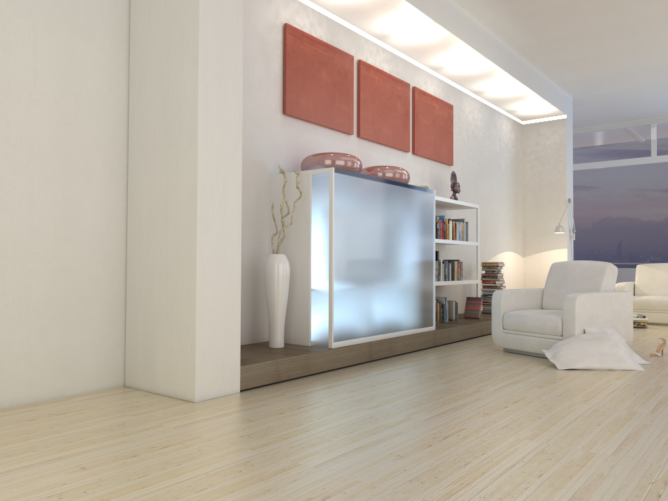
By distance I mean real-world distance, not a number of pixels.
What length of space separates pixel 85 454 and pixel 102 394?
1.19 m

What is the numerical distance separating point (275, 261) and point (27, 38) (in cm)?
215

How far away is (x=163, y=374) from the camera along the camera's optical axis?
3.55 meters

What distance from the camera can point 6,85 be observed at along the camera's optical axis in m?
3.24

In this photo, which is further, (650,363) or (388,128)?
(388,128)

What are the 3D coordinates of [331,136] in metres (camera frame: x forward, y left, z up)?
(5.56, 0.03, 1.10)

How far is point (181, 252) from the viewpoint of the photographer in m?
3.46

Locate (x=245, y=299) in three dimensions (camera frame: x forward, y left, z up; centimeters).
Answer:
(464, 71, -40)

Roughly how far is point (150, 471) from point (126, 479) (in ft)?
0.36

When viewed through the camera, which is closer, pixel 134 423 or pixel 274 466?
pixel 274 466

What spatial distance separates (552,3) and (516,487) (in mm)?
5565

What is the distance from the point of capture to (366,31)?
6.02m

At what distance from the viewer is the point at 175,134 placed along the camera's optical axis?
3525mm

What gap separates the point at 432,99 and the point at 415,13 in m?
1.66

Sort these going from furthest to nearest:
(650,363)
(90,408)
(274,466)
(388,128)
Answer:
(388,128)
(650,363)
(90,408)
(274,466)

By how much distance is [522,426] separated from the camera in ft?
9.46

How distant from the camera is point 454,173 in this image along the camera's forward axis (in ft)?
23.4

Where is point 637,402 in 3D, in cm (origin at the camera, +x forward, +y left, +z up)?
(341, -179, -90)

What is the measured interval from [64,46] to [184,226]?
1.32m

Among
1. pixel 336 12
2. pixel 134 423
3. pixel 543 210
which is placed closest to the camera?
pixel 134 423

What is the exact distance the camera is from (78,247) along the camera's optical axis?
356 cm

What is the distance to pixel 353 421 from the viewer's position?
2.98 m
